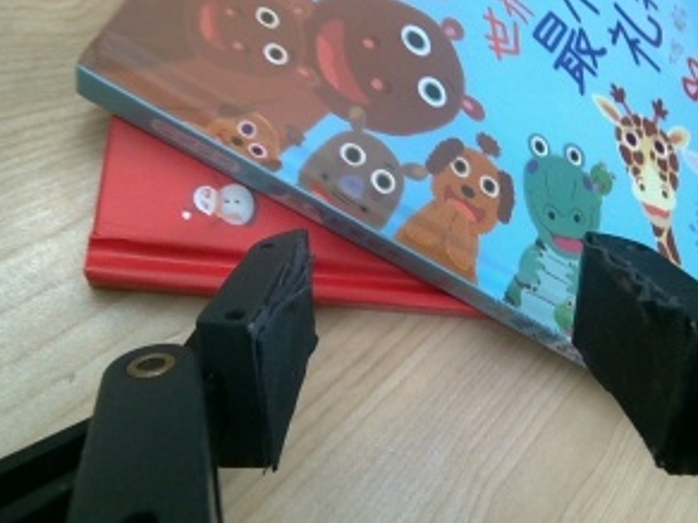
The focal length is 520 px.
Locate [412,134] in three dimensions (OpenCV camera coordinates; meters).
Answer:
(0.016, -0.031, 0.125)

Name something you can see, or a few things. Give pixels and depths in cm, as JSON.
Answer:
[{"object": "blue book", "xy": [555, 108], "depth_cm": 16.0}, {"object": "red book", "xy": [163, 232], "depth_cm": 11.3}]

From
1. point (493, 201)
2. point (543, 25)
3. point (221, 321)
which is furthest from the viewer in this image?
point (543, 25)

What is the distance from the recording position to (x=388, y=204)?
0.413 feet

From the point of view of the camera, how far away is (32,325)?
10.9 centimetres

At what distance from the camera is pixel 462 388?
14.4 cm

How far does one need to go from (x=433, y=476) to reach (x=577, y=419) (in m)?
0.055

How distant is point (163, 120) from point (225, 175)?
0.057ft

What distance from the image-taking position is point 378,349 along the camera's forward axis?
0.137 meters

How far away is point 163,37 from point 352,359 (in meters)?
0.083

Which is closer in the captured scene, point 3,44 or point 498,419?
point 3,44

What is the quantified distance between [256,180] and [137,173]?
25mm

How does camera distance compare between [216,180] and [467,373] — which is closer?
[216,180]

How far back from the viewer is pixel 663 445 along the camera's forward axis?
6.9cm

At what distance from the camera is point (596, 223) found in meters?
0.154

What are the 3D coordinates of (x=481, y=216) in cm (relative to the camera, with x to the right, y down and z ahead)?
(3.5, -1.2, 13.6)

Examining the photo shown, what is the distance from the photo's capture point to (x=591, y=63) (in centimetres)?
17.4

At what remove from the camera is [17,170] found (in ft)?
0.381
